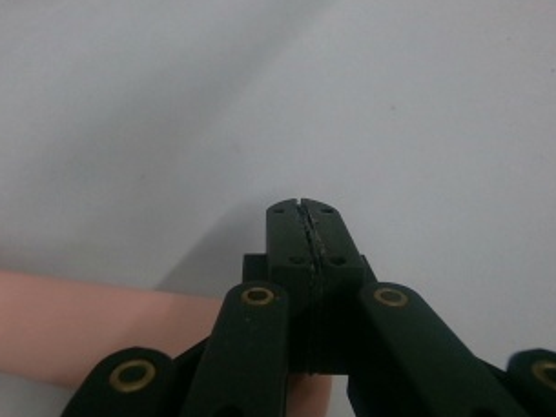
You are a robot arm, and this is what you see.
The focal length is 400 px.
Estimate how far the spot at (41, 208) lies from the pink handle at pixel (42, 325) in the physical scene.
1.8 inches.
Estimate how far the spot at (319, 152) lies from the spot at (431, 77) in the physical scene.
2.2 inches.
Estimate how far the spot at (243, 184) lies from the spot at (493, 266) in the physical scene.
3.5 inches.
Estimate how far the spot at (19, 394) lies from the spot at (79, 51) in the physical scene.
4.3 inches.
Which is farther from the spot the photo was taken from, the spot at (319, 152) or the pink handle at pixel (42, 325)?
The spot at (319, 152).
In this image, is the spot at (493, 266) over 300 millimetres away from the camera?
No.
